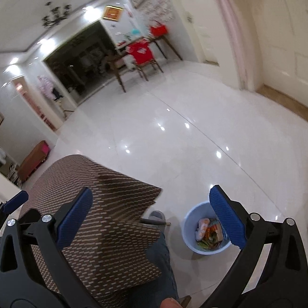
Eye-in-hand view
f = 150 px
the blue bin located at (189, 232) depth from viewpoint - 0.64 metres
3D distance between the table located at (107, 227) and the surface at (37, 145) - 3.42 metres
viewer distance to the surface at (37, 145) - 2.53 metres
